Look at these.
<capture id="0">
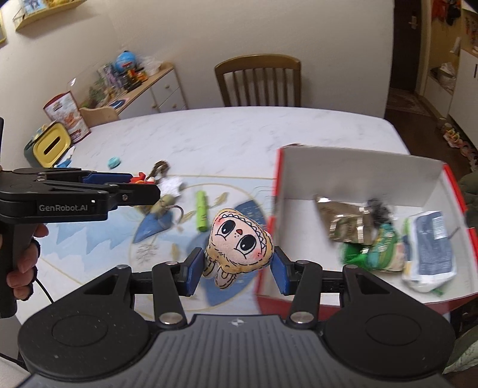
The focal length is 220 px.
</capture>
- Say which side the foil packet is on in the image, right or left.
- Right
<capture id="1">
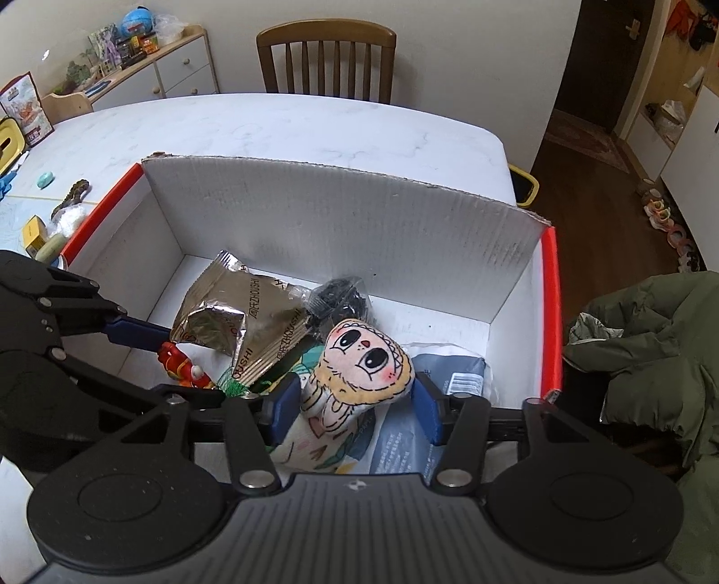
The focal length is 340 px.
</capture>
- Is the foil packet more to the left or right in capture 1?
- Left
